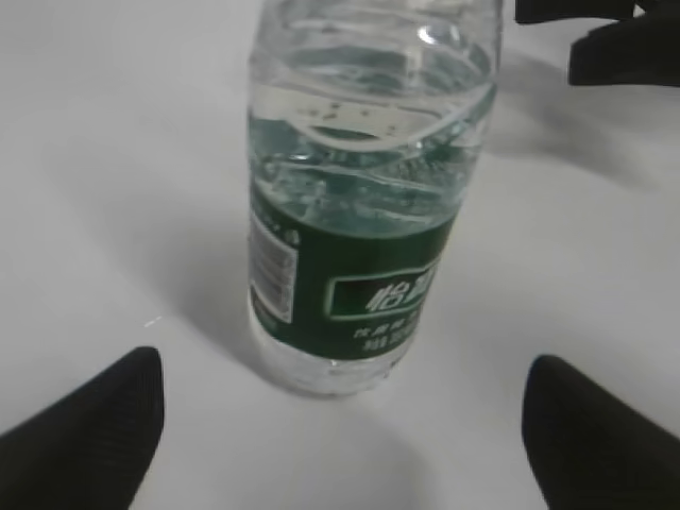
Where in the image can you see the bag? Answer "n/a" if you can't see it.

n/a

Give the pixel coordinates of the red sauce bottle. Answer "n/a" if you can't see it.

n/a

